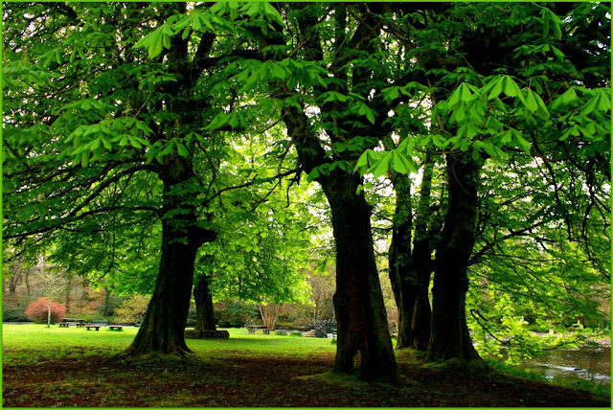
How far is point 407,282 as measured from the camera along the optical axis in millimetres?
14242

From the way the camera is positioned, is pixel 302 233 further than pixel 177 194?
Yes

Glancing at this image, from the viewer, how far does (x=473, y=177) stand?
9.81 metres

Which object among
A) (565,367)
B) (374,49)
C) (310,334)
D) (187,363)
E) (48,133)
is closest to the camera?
(48,133)

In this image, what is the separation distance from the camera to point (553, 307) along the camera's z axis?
1334 centimetres

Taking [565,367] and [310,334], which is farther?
[310,334]

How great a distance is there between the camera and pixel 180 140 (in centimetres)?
587

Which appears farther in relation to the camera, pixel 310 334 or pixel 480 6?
pixel 310 334

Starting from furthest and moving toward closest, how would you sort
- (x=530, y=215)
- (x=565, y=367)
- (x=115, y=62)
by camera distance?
(x=565, y=367) → (x=530, y=215) → (x=115, y=62)

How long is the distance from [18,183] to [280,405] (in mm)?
5422

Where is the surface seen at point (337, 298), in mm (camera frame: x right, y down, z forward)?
(559, 1676, 8328)

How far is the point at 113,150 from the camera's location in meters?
7.83

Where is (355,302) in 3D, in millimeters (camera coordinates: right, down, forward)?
(854, 1682, 8031)

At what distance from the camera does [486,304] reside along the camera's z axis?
17062mm

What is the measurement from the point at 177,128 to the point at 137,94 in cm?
99

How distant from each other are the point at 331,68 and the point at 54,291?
34934 millimetres

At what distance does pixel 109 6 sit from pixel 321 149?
417 cm

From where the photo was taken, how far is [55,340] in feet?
56.6

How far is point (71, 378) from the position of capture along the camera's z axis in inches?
301

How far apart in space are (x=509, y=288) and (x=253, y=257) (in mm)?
10099

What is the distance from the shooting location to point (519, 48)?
227 inches

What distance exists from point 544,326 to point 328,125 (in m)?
13.6

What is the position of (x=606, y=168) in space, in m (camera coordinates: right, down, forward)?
(4.56, -0.56, 7.04)
